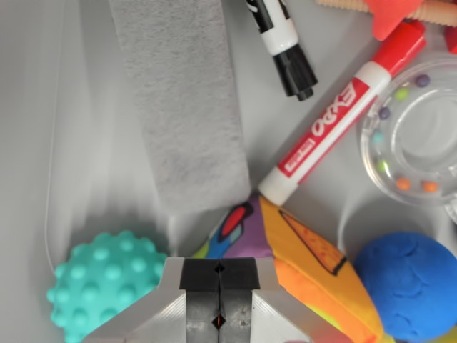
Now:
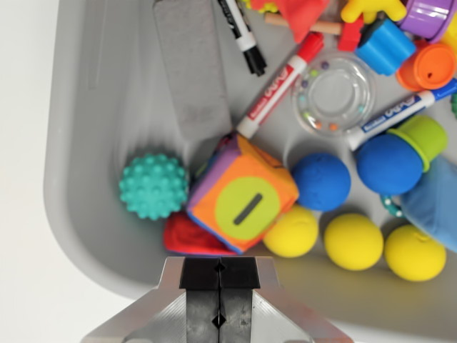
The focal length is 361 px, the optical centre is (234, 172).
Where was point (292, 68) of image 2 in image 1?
[364, 87]
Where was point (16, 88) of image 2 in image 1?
out of view
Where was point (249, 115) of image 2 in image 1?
[282, 167]
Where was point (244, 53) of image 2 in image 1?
[276, 58]
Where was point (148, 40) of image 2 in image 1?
[102, 35]
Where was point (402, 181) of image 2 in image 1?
out of view
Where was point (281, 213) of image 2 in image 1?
out of view
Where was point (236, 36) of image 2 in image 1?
[262, 28]
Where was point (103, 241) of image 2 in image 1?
out of view
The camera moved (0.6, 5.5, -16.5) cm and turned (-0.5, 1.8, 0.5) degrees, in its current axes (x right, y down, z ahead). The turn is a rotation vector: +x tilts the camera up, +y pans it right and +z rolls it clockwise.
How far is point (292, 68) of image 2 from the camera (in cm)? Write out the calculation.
Match in image 1: (364, 87)
Lens distortion: small
With the camera's turn undone = (364, 87) rotated by (0.5, -1.8, -0.5) degrees = (351, 84)
Parallax in x = 351 - 292 = 59 px
Pixels from centre = 351 - 234 = 117 px
Depth = (focal length × move right - pixels from centre × move ahead) / parallax = (361 × 0.6 - 117 × (-16.5)) / 59 = (216.6 - (-1930.5)) / 59 = 2147.1 / 59 = 36.4 cm
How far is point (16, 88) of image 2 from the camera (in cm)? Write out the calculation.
Match in image 1: out of view, so can't triangulate
Depth by eye ≈ 38.9 cm
